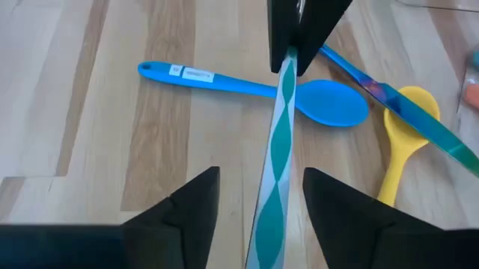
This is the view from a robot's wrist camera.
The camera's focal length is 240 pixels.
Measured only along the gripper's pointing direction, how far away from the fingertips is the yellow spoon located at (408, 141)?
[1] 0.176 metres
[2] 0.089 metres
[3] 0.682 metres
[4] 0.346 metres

2

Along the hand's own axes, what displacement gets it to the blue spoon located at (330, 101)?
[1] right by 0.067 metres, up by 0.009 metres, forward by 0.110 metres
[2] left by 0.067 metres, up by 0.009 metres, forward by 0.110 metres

1

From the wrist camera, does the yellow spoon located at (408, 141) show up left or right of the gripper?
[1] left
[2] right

2

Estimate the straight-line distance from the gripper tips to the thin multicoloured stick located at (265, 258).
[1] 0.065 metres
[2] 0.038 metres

2

